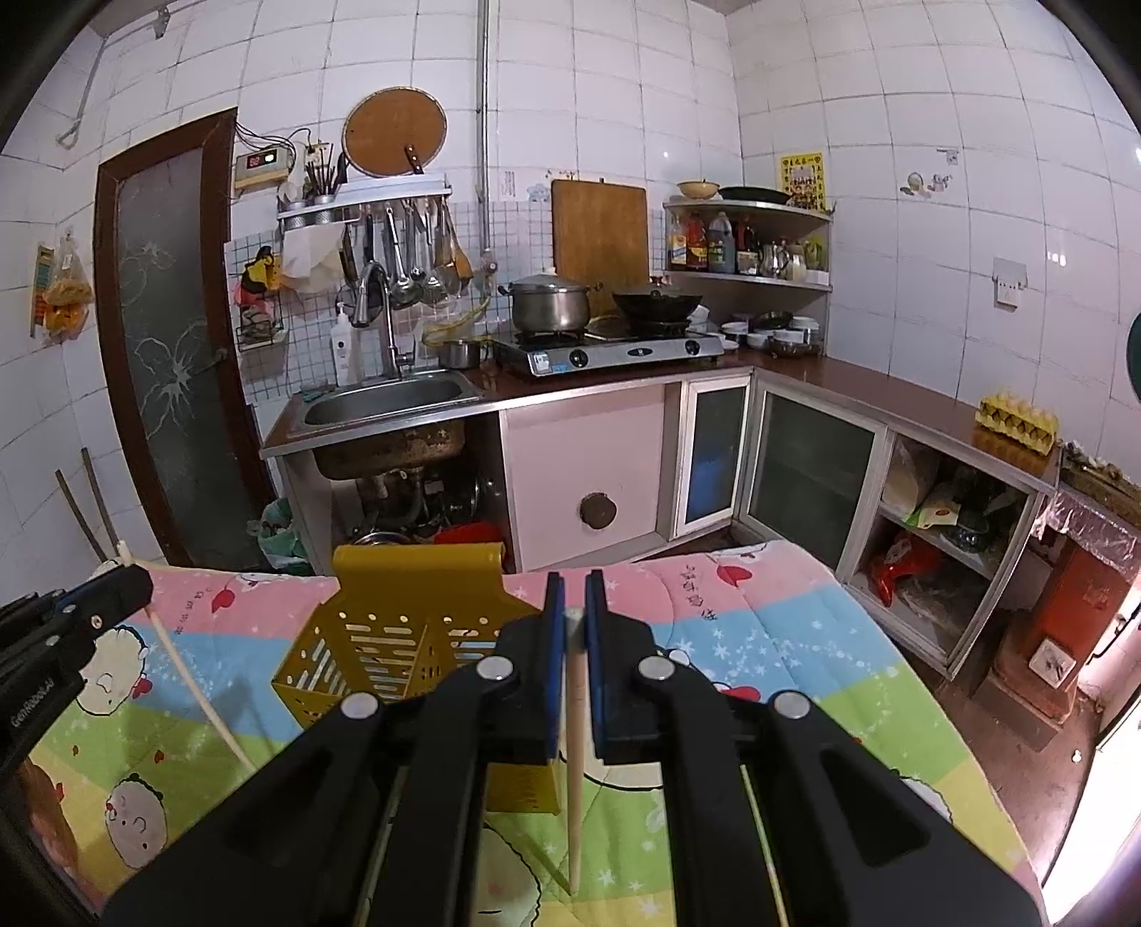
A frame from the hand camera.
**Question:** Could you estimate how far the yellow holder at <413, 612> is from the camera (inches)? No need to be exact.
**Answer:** 10 inches

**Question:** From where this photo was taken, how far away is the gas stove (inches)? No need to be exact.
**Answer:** 46 inches

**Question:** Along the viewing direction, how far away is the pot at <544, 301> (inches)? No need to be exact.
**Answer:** 48 inches

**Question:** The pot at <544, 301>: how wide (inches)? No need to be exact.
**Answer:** 9 inches

